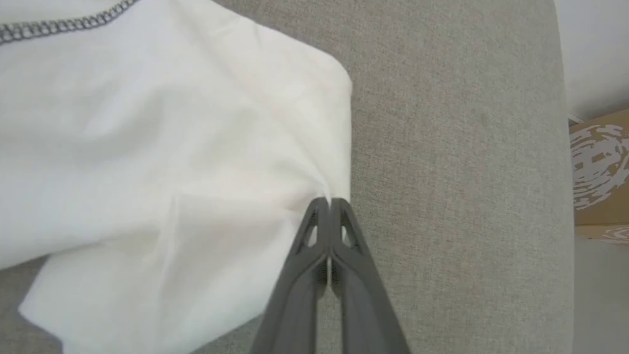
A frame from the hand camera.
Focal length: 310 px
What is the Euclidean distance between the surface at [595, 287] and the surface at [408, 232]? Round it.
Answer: About 38 inches.
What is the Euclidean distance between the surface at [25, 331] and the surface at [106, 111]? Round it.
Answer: About 3 inches.
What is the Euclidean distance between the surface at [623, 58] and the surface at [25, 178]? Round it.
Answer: About 32 inches.
